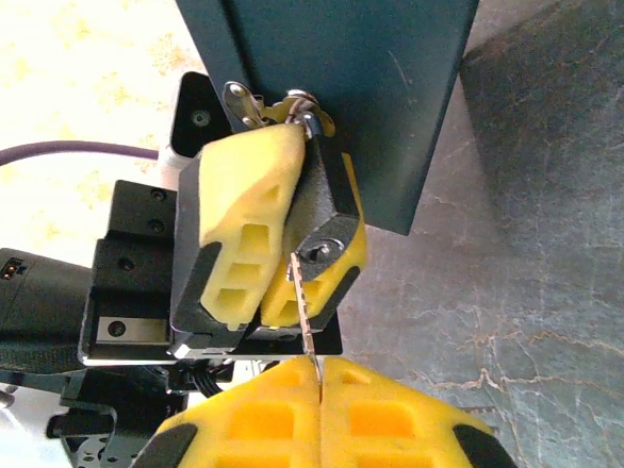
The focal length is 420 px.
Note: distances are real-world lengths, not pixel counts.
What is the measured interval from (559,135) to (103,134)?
594 millimetres

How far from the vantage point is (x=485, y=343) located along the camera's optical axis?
181 mm

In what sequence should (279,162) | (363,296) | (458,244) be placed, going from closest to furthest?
(279,162) → (458,244) → (363,296)

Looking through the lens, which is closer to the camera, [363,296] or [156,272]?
[156,272]

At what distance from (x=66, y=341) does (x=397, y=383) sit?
0.146 metres

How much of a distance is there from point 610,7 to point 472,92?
80mm

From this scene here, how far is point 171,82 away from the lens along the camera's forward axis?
23.40 inches

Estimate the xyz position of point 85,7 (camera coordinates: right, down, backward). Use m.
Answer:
(-0.301, -0.302, -0.550)

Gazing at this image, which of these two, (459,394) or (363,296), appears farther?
(363,296)

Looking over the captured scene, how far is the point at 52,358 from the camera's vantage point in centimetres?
17.0

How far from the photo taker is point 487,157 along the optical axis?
0.202 meters

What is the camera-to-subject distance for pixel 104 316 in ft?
0.438

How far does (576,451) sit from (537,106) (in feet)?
0.436

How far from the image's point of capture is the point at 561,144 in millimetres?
159

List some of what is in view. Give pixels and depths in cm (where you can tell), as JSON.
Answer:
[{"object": "thin silvery key", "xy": [301, 302]}, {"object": "small dark padlock", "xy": [325, 199], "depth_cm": 9.2}, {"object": "keyhole", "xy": [319, 249]}, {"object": "blue painted tin", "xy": [341, 67]}]

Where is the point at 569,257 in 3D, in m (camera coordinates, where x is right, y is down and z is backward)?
(0.093, 0.009, -0.147)

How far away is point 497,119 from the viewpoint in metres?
0.199

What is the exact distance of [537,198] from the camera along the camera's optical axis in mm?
167
